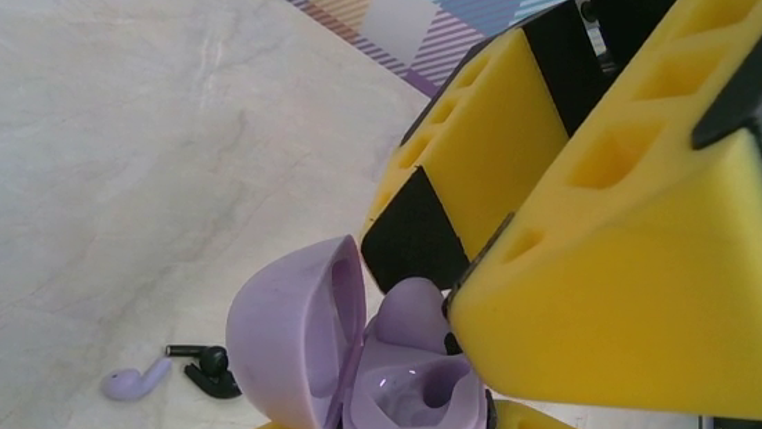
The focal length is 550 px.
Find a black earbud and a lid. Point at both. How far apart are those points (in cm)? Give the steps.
Black earbud: at (213, 377), depth ≈ 28.3 cm
Lid: at (296, 321), depth ≈ 6.8 cm
Difference in the image plane ≈ 11.1 cm
Depth difference = 28.3 − 6.8 = 21.5 cm
Distance = √(difference in the image plane² + depth difference²) = √(11.1² + 21.5²) = 24.2 cm
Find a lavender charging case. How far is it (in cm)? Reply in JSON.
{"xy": [307, 363], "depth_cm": 6.8}
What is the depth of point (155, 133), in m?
0.40
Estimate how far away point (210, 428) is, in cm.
26.8
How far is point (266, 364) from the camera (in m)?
0.07
